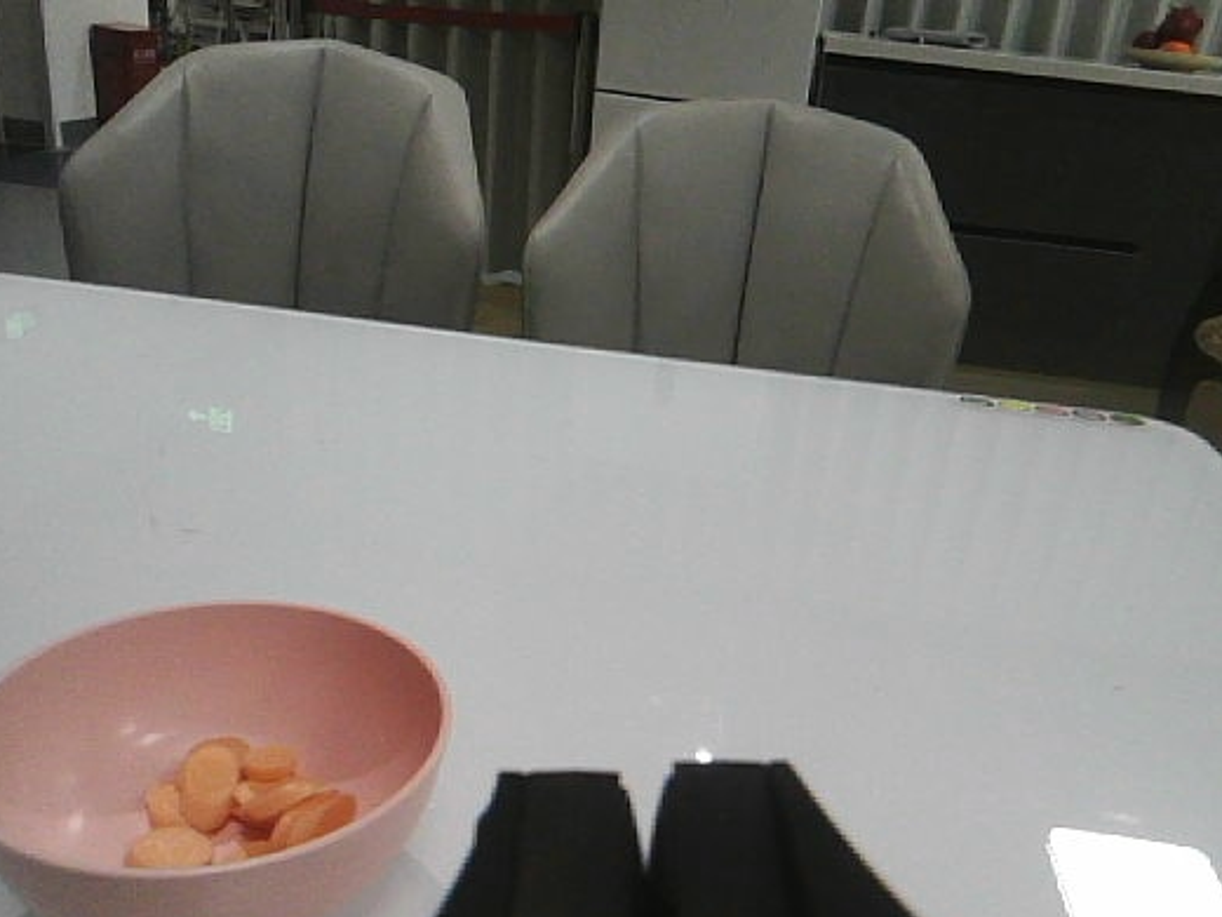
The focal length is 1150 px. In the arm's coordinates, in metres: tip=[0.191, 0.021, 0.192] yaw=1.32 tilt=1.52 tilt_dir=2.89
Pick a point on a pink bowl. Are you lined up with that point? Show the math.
Pink bowl: pixel (57, 751)
Spot straight below the gripper: (648, 854)
Gap right in the image ≈ -0.167 m
Gap up in the image ≈ 0.198 m
Image right, in the arm's axes = (cos(yaw), sin(yaw)) = (cos(1.32), sin(1.32)) = (0.248, 0.969)
Image up, in the arm's axes = (-sin(yaw), cos(yaw)) = (-0.969, 0.248)
Move = gap right × image right + gap up × image up = -0.167 × (0.248, 0.969) + 0.198 × (-0.969, 0.248) = (-0.233, -0.113) m
New position = tip + move = (0.191, 0.021) + (-0.233, -0.113) = (-0.042, -0.092) m
Length of the move = √((-0.233)² + (-0.113)²) = 0.259 m
Lined up (within 0.02 m)? 0.259 ≥ 0.02, so no
